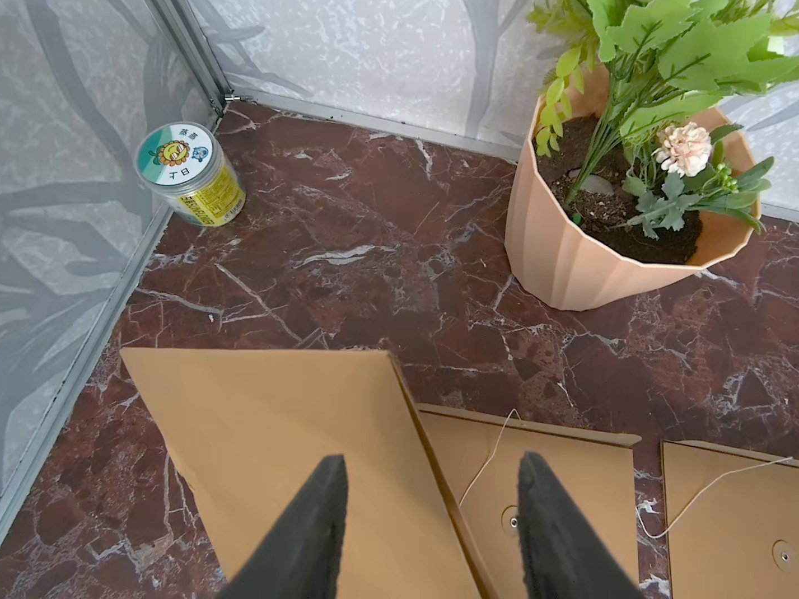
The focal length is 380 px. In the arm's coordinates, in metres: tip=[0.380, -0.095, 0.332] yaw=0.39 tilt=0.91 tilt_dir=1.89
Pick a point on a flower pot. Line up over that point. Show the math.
Flower pot: at (568, 268)
Where the gripper would land: (401, 456)
Offset right in the picture ≈ 0.141 m
Offset up in the picture ≈ 0.141 m
Picture right, in the arm's axes = (cos(yaw), sin(yaw)) = (cos(0.39), sin(0.39)) = (0.925, 0.380)
Picture up, in the arm's axes = (-sin(yaw), cos(yaw)) = (-0.380, 0.925)
Move = offset right × picture right + offset up × picture up = 0.141 × (0.925, 0.380) + 0.141 × (-0.380, 0.925) = (0.077, 0.184) m
Goal = tip + move = (0.380, -0.095) + (0.077, 0.184) = (0.457, 0.089) m
Distance to move = √(0.077² + 0.184²) = 0.199 m
Lined up already (within 0.02 m)? 0.199 ≥ 0.02, so no
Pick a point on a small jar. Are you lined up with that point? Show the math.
Small jar: at (183, 166)
Where the gripper would land: (401, 456)
Offset right in the picture ≈ -0.239 m
Offset up in the picture ≈ 0.260 m
Picture right, in the arm's axes = (cos(yaw), sin(yaw)) = (cos(0.39), sin(0.39)) = (0.925, 0.380)
Picture up, in the arm's axes = (-sin(yaw), cos(yaw)) = (-0.380, 0.925)
Move = offset right × picture right + offset up × picture up = -0.239 × (0.925, 0.380) + 0.260 × (-0.380, 0.925) = (-0.320, 0.150) m
Goal = tip + move = (0.380, -0.095) + (-0.320, 0.150) = (0.060, 0.055) m
Distance to move = √((-0.320)² + 0.150²) = 0.353 m
Lined up (within 0.02 m)? 0.353 ≥ 0.02, so no
